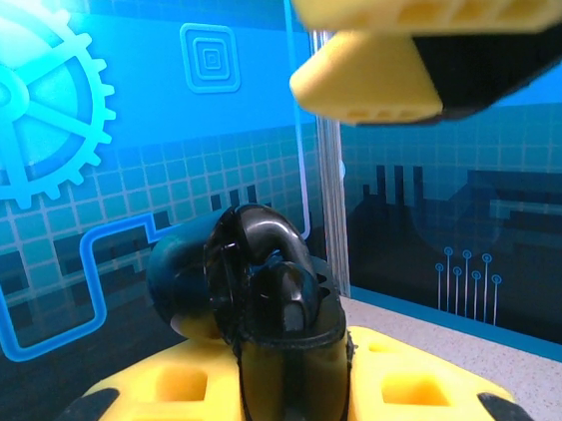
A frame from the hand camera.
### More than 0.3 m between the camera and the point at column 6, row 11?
Yes.

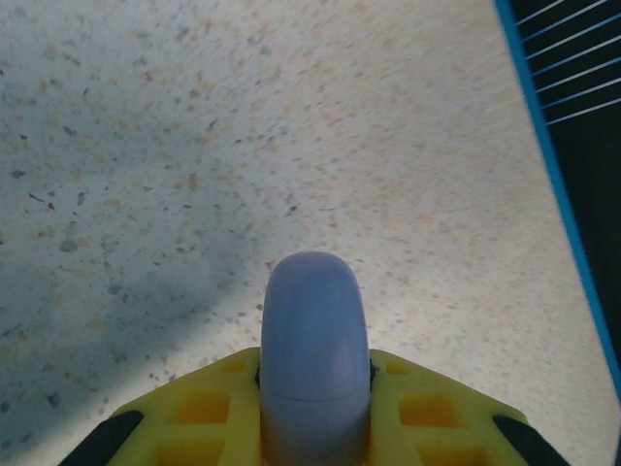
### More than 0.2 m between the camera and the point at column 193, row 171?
No.

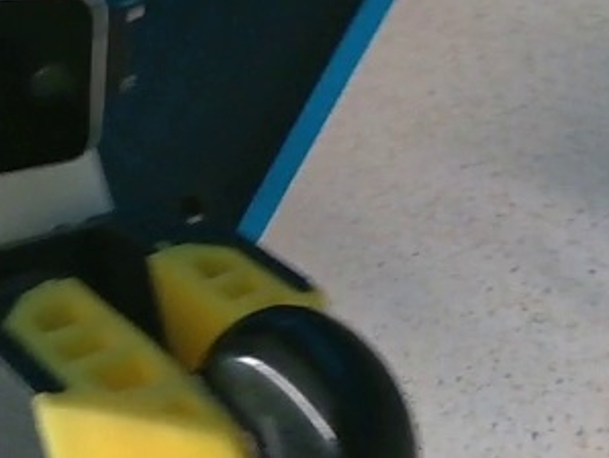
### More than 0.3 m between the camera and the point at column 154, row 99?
Yes.

